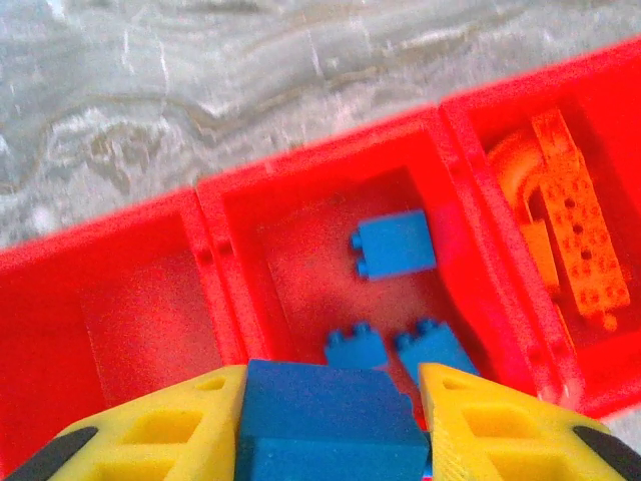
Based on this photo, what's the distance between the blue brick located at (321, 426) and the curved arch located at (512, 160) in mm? about 211 millimeters
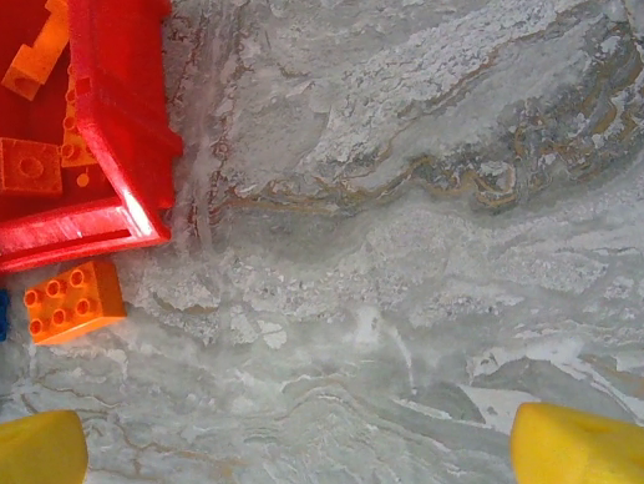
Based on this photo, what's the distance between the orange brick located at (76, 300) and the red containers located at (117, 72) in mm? about 118 millimeters
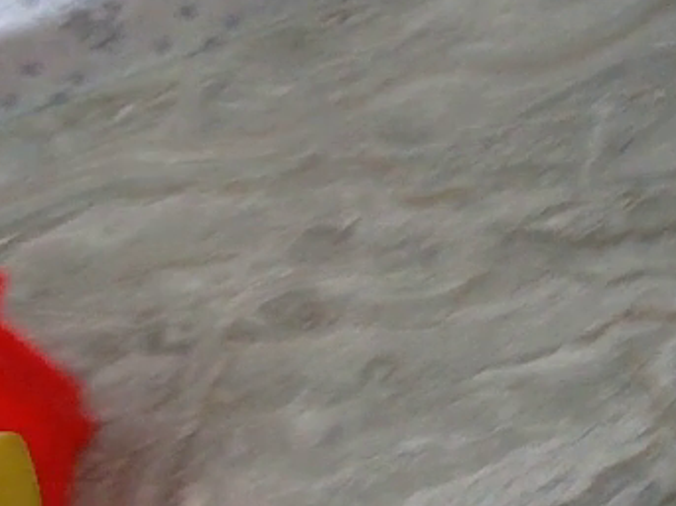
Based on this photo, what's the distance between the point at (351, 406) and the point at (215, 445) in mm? about 58 millimeters
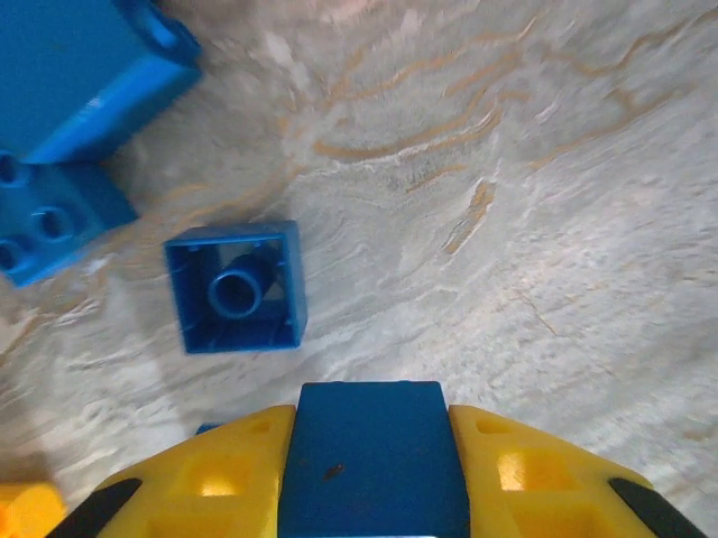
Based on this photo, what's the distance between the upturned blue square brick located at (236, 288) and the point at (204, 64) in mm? about 62 millimeters
